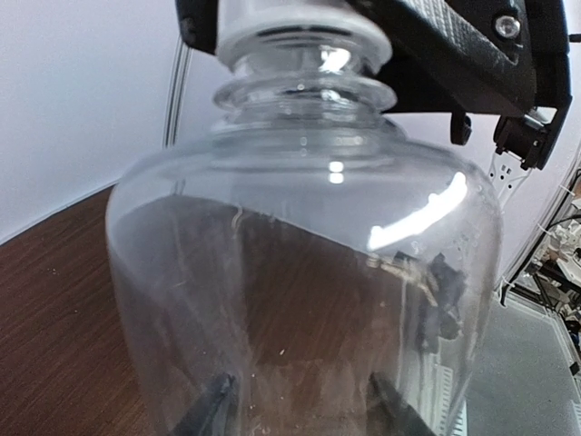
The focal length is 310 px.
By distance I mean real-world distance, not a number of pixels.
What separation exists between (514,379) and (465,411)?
6.78 inches

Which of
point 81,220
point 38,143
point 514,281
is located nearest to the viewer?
point 38,143

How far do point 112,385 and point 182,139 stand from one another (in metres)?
0.70

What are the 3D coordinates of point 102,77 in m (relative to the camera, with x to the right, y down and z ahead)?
(-0.410, -0.312, 0.497)

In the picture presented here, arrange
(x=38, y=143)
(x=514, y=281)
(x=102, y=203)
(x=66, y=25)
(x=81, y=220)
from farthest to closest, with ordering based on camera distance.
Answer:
(x=514, y=281) > (x=102, y=203) > (x=81, y=220) > (x=38, y=143) > (x=66, y=25)

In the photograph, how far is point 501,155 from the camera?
387 mm

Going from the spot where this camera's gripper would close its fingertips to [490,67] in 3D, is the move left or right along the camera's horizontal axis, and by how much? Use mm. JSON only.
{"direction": "right", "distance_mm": 39}

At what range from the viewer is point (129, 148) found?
67.5cm

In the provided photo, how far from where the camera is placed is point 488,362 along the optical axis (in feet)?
1.54

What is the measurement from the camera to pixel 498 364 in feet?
1.54

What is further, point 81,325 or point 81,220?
point 81,220

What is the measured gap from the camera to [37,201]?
0.45 meters

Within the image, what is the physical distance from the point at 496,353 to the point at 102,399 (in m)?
0.67

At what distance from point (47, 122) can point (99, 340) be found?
41.3 cm

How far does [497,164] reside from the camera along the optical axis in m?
0.40

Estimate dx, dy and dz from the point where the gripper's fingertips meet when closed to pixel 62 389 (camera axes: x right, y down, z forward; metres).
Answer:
(-0.279, 0.137, 0.157)

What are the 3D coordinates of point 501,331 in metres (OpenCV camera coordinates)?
(0.460, 0.235, 0.560)

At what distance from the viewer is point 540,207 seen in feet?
1.87

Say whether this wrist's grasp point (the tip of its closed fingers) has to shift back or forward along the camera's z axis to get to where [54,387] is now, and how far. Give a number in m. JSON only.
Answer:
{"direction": "forward", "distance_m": 0.154}

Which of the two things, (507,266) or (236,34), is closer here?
(236,34)

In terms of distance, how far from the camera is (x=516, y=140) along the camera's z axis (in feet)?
1.20

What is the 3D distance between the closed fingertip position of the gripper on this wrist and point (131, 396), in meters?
0.31

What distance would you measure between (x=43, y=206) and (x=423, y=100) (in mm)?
674

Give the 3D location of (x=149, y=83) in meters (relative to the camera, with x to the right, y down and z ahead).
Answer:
(-0.370, -0.358, 0.642)

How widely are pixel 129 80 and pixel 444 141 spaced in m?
0.73

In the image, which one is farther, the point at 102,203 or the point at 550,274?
the point at 550,274

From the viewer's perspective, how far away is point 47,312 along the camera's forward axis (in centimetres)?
32.1
